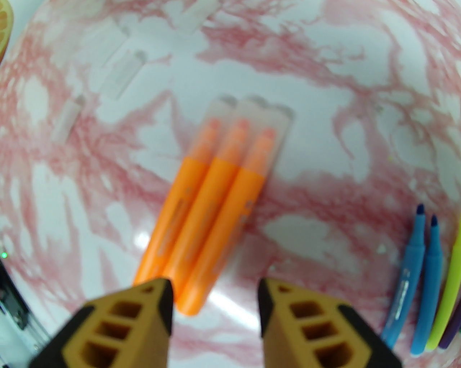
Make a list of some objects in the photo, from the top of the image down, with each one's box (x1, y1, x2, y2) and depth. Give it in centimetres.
1. clear plastic cap: [187, 98, 235, 164], 13.5 cm
2. clear plastic cap: [216, 98, 264, 165], 13.6 cm
3. orange highlighter: [133, 100, 233, 286], 13.1 cm
4. clear plastic cap: [242, 106, 292, 177], 13.0 cm
5. orange highlighter: [177, 108, 290, 316], 12.2 cm
6. orange highlighter: [162, 117, 252, 295], 12.6 cm

